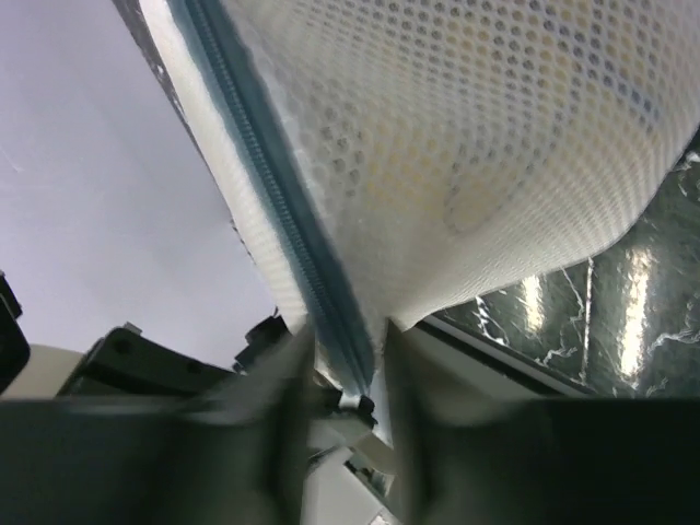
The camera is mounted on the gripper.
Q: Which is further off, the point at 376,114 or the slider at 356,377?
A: The slider at 356,377.
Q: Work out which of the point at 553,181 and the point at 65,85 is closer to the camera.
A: The point at 553,181.
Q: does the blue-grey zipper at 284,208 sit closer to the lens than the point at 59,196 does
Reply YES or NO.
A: YES.
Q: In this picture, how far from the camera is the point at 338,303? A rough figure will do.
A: 5 in.
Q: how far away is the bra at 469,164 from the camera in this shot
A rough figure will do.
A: 5 in.
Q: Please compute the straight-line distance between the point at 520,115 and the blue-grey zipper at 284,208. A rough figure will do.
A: 3 in.
